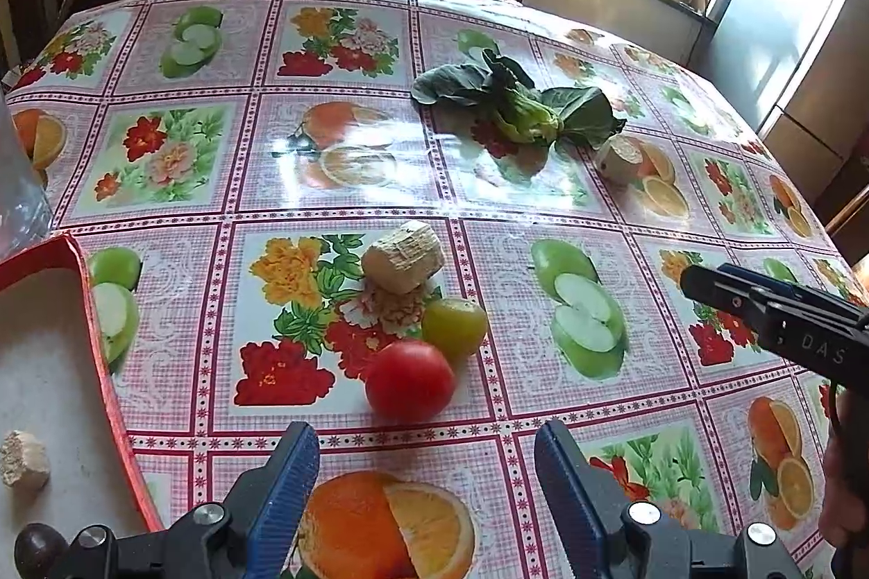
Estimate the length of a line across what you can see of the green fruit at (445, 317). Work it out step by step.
Physical size ≈ 2.9 cm
Edge pixels: (428, 300), (478, 348)
Apparent size = sqrt((478 - 428)^2 + (348 - 300)^2) = 69 px
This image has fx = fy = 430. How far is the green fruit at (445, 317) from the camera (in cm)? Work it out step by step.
Depth = focal length * physical size / apparent size = 430 * 2.9 / 69 = 18.1 cm
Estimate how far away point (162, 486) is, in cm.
13.2
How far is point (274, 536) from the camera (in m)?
0.077
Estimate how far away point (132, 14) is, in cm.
23.5
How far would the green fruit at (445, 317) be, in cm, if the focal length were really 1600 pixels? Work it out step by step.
Depth = focal length * physical size / apparent size = 1600 * 2.9 / 69 = 67.2 cm
